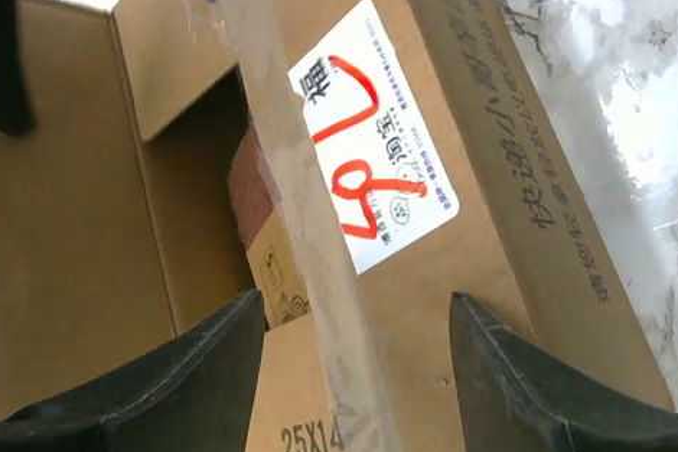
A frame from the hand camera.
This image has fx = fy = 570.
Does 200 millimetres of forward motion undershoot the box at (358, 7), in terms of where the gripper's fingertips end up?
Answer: No
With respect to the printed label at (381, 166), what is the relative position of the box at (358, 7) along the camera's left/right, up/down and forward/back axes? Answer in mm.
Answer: 7 millimetres left; 49 millimetres up; 7 millimetres forward
